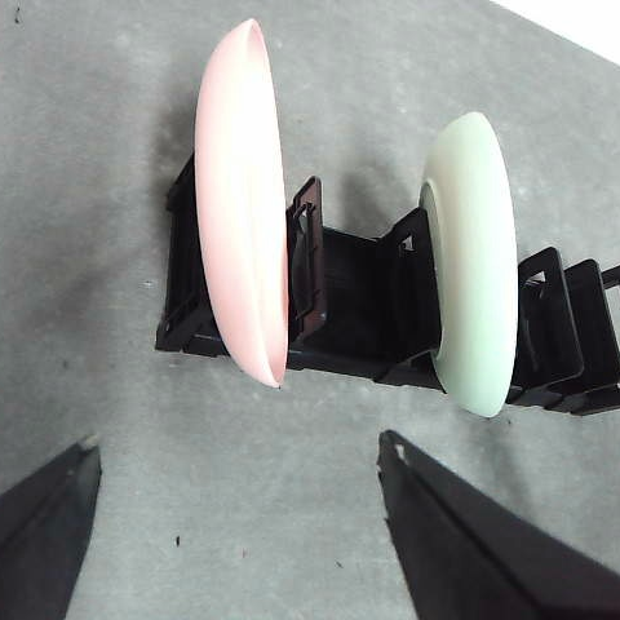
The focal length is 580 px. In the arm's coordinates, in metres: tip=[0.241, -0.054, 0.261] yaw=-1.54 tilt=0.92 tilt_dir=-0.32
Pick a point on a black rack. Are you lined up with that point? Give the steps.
Black rack: pixel (364, 315)
Where the gripper would land if lowered vertically: (64, 556)
Offset right in the picture: about 0.195 m
Offset up in the picture: about 0.172 m
Picture right, in the arm's axes = (cos(yaw), sin(yaw)) = (cos(-1.54), sin(-1.54)) = (0.031, -1.000)
Picture up, in the arm's axes = (-sin(yaw), cos(yaw)) = (1.000, 0.031)
Move = offset right * picture right + offset up * picture up = 0.195 * (0.031, -1.000) + 0.172 * (1.000, 0.031) = (0.178, -0.190) m
Goal = tip + move = (0.241, -0.054) + (0.178, -0.190) = (0.419, -0.244) m
Length of the move = sqrt(0.178^2 + (-0.190)^2) = 0.260 m
Lined up (within 0.02 m)? 0.260 >= 0.02, so no
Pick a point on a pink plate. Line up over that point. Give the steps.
Pink plate: pixel (238, 162)
Where the gripper would land if lowered vertically: (64, 556)
Offset right in the picture: about 0.027 m
Offset up in the picture: about 0.145 m
Picture right, in the arm's axes = (cos(yaw), sin(yaw)) = (cos(-1.54), sin(-1.54)) = (0.031, -1.000)
Picture up, in the arm's axes = (-sin(yaw), cos(yaw)) = (1.000, 0.031)
Move = offset right * picture right + offset up * picture up = 0.027 * (0.031, -1.000) + 0.145 * (1.000, 0.031) = (0.146, -0.023) m
Goal = tip + move = (0.241, -0.054) + (0.146, -0.023) = (0.387, -0.077) m
Length of the move = sqrt(0.146^2 + (-0.023)^2) = 0.148 m
Lined up already (within 0.02 m)? 0.148 >= 0.02, so no
